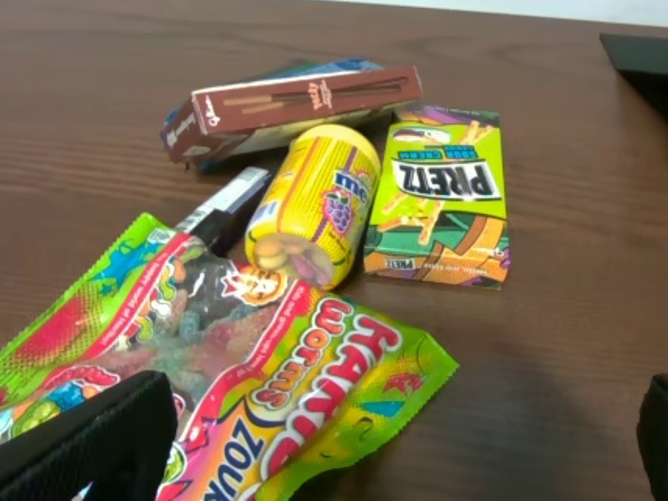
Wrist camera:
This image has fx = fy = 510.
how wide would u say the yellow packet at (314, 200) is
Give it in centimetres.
About 5.2 cm, judging by the image.
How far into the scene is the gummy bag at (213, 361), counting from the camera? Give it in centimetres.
It's 22.2 cm away.
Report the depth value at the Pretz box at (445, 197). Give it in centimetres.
I'd estimate 30.0 cm.
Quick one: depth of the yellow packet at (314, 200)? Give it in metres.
It's roughly 0.252 m from the lens.
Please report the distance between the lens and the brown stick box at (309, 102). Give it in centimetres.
28.8 cm.
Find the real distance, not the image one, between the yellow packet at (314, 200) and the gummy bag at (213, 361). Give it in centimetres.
roughly 8.7 cm
